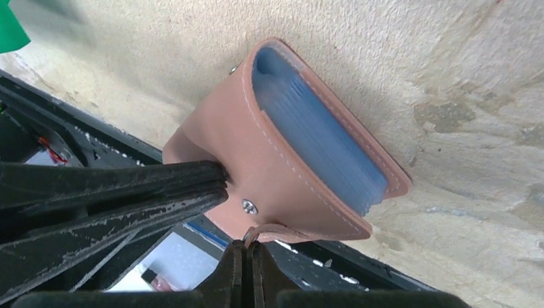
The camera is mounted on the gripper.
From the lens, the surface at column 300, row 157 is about 11.0 centimetres away.
